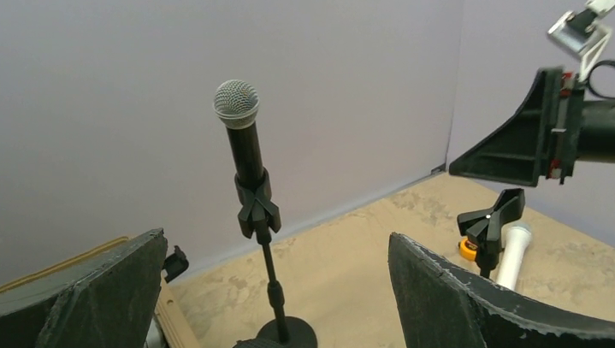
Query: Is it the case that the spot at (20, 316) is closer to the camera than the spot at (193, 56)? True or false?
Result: True
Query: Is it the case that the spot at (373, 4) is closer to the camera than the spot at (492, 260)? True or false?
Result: False
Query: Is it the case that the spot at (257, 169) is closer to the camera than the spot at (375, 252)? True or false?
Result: True
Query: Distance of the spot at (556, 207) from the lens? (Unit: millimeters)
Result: 871 mm from the camera.
